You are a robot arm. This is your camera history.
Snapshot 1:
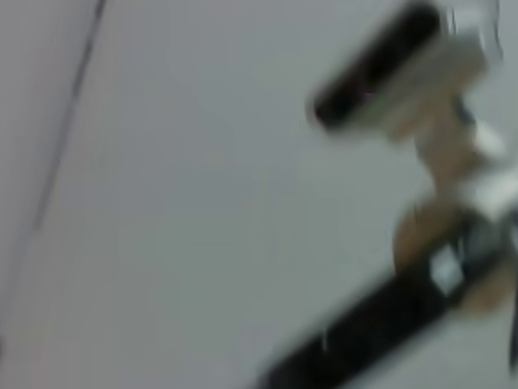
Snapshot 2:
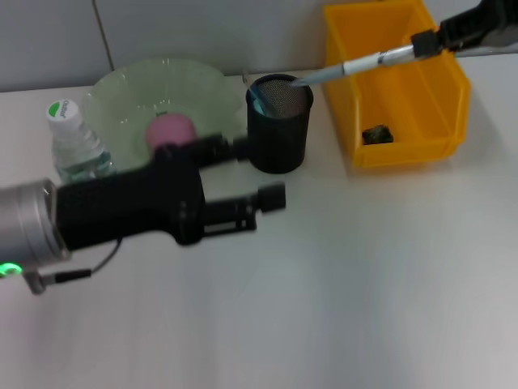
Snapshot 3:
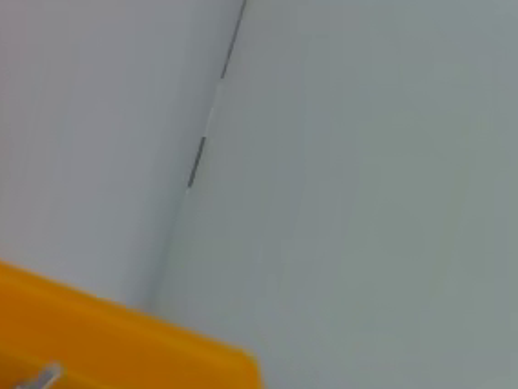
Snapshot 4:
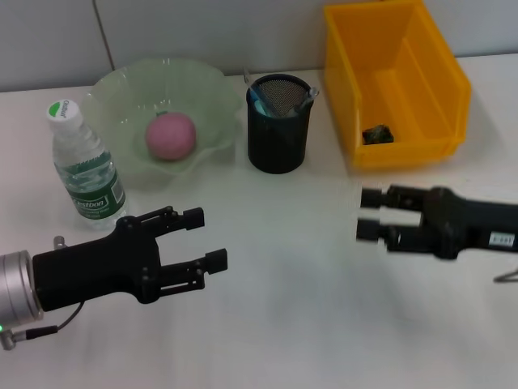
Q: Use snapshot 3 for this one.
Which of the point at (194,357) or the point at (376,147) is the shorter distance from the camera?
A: The point at (194,357)
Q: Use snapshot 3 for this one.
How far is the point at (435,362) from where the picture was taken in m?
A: 0.844 metres
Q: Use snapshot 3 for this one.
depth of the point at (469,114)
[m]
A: 0.846 metres
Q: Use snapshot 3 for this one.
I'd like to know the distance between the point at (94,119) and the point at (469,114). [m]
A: 0.288 metres
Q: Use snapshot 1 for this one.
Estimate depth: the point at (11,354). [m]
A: 0.863 metres
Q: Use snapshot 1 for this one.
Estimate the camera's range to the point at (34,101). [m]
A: 0.818 metres
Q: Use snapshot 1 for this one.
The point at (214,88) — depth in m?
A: 0.856 metres
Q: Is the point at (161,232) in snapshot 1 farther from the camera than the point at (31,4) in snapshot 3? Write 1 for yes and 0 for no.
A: 1
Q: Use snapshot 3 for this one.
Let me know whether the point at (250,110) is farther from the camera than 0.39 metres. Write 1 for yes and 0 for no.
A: 1
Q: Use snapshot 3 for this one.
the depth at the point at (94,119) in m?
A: 0.742 metres
